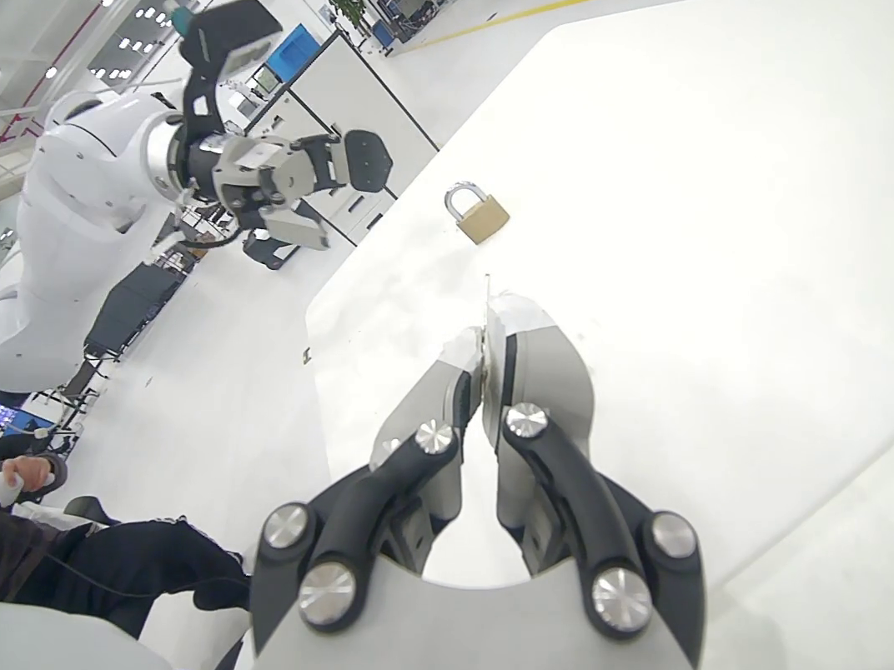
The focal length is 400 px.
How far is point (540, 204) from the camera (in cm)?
37.2
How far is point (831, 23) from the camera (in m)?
0.26
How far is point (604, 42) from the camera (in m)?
0.46
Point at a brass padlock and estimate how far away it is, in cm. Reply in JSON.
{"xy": [485, 217], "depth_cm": 39.4}
